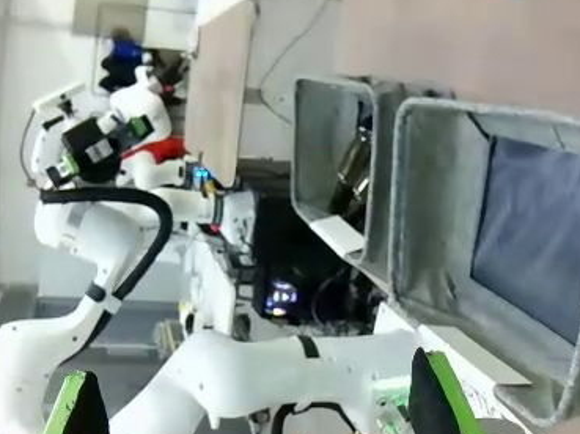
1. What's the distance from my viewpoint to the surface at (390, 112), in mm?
648 millimetres
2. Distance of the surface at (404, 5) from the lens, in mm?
783 millimetres
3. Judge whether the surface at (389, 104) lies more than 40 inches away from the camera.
no
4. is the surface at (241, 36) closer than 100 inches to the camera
yes
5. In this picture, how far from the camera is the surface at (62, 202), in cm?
78.4 centimetres
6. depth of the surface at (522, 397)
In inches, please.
16.5 inches
